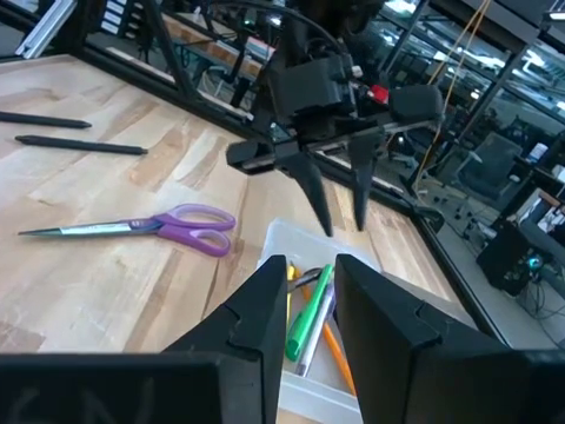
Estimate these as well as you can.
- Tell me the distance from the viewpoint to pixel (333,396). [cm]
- Roughly 23.7 cm.
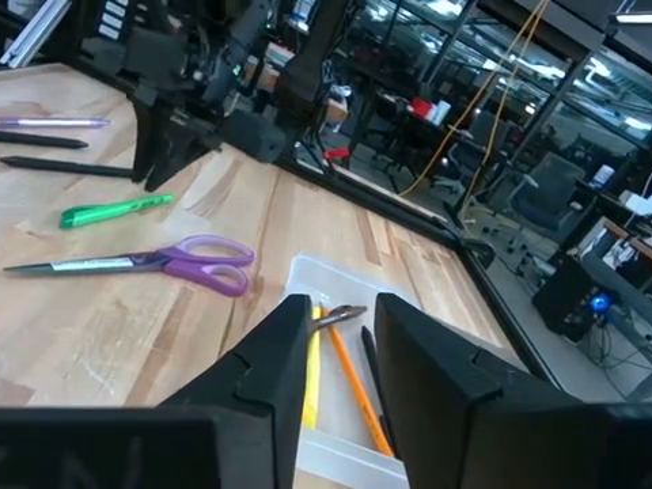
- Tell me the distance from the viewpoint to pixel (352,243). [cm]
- Roughly 61.3 cm.
